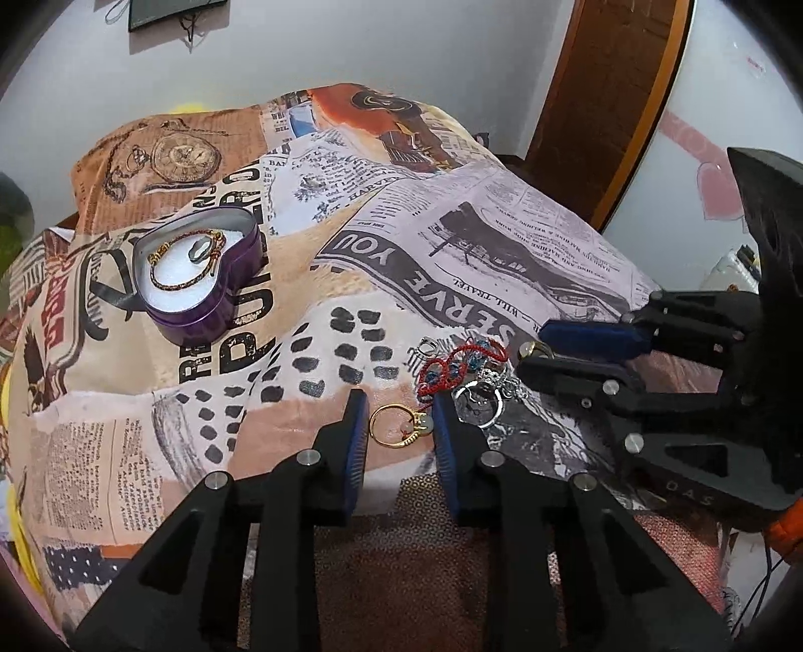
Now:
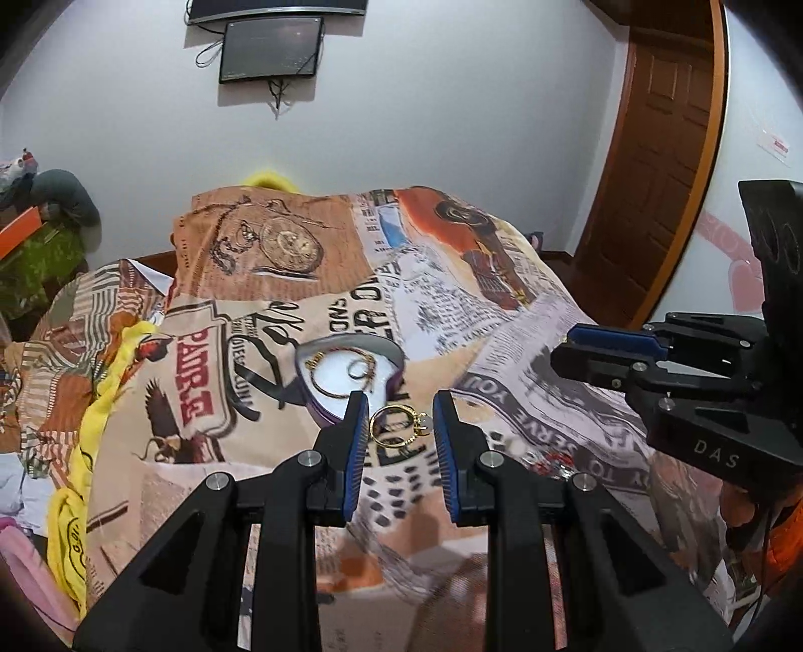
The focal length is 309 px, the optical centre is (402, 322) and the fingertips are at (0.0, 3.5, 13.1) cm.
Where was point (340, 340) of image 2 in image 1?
[188, 223]
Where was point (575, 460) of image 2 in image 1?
[511, 352]
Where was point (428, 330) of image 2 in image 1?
[307, 199]
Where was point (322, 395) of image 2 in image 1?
[158, 291]
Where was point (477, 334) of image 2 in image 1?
[365, 191]
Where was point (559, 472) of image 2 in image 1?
[482, 376]
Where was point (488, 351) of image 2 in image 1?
[375, 204]
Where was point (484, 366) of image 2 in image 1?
[364, 221]
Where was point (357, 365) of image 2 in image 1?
[200, 247]
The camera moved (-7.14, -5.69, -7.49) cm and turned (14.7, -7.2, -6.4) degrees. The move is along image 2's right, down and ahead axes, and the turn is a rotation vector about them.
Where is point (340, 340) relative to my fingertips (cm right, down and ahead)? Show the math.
Same point in image 1: (188, 223)
Lens distortion: too large to triangulate
Depth by eye ≈ 29.2 cm
Right of the camera = (x − centre x) × depth ÷ focal length = (340 − 402) × 29.2 ÷ 309 = -5.9 cm
Down from the camera = (y − centre y) × depth ÷ focal length = (340 − 322) × 29.2 ÷ 309 = 1.7 cm
Offset = (right, down, depth) − fingertips = (-5.9, 1.7, 29.2) − (0.0, 3.5, 13.1) = (-5.9, -1.8, 16.1) cm
Between the fingers? no
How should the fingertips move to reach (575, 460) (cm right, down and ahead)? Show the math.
Same point in image 1: (511, 352)
Lens distortion: too large to triangulate
Depth by eye ≈ 20.1 cm
Right of the camera ≈ 13.9 cm
Down from the camera ≈ 11.0 cm
Offset = (right, down, depth) − fingertips = (13.9, 11.0, 20.1) − (0.0, 3.5, 13.1) = (13.9, 7.5, 7.0) cm
Between the fingers? no
